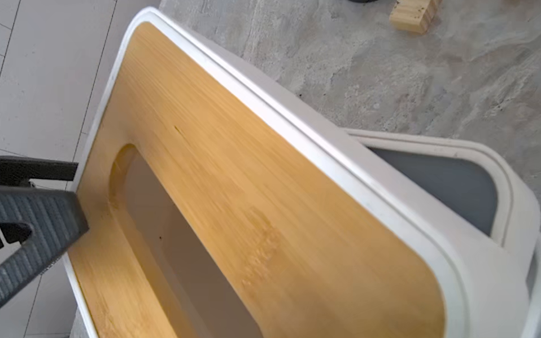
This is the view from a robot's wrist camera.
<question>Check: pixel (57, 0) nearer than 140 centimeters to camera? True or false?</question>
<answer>True</answer>
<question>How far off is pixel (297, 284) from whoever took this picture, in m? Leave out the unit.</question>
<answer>0.094</answer>
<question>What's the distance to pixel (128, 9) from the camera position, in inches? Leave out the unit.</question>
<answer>27.0</answer>
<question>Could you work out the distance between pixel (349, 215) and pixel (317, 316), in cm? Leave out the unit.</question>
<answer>2.4</answer>
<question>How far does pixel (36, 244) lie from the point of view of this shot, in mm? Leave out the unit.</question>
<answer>129</answer>
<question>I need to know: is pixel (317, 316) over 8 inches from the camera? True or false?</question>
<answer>False</answer>
